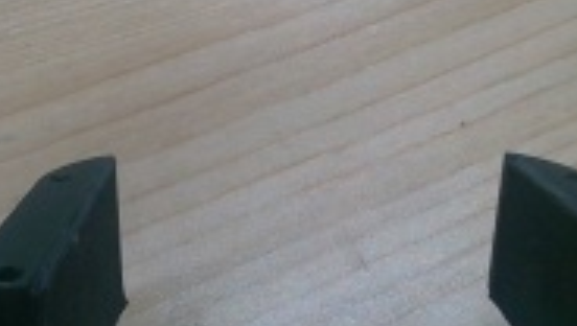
depth reading for pixel [315, 126]	15 centimeters
camera depth of pixel [123, 236]	13 centimeters
lens-to-pixel [412, 155] distance	14 centimeters
measured depth of pixel [465, 79]	16 centimeters
